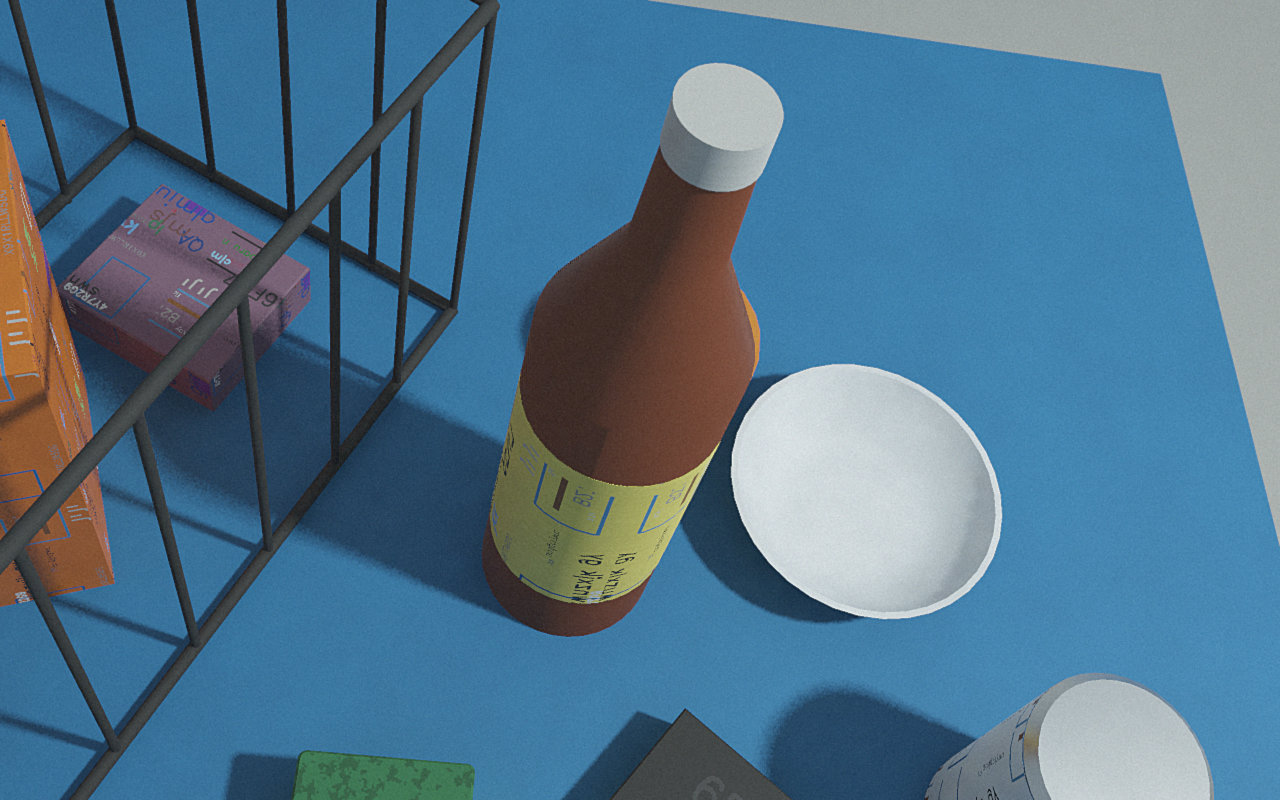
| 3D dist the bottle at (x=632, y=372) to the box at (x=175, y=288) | 28.3 cm |
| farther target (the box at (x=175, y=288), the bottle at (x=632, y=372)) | the box |
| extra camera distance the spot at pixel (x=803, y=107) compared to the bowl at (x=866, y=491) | 12.2 cm |
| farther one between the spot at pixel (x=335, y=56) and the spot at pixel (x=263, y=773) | the spot at pixel (x=335, y=56) |
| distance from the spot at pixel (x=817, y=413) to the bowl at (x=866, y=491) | 4.4 cm |
